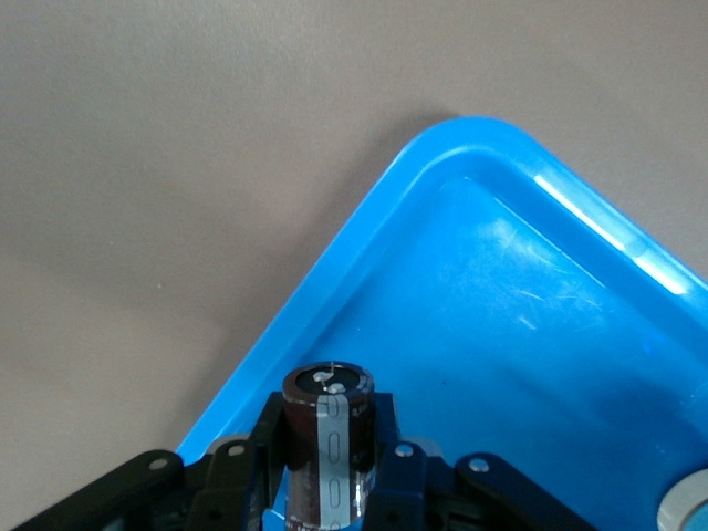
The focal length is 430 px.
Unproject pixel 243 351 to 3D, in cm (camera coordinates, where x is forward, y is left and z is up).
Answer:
(22.8, 6.0, -4.3)

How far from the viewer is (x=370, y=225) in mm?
179

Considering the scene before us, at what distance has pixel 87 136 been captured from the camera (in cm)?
20.7

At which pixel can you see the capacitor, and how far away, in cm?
(326, 441), 13.0 cm

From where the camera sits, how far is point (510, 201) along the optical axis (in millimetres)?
192

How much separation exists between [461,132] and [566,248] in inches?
3.03

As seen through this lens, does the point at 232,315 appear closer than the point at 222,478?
No

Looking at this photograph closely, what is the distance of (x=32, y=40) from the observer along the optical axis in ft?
0.651

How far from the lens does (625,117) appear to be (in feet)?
0.615

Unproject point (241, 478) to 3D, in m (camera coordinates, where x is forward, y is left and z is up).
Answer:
(0.102, 0.028, -0.050)

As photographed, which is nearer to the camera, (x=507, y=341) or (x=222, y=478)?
(x=222, y=478)

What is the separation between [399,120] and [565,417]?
0.172m

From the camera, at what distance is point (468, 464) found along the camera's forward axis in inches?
4.34

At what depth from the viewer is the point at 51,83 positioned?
20.2cm

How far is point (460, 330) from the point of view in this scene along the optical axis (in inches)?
8.42

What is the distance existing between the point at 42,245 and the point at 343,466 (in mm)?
199

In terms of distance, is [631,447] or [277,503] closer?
[631,447]

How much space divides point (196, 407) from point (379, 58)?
0.670ft
